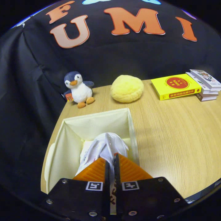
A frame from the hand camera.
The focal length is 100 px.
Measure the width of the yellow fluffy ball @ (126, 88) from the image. The yellow fluffy ball @ (126, 88) measures 14.7 centimetres across.
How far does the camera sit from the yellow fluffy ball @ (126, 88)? From where the picture was taken, the yellow fluffy ball @ (126, 88) is about 42.1 centimetres away.
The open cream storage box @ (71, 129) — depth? The camera depth at the open cream storage box @ (71, 129) is 28.7 centimetres.
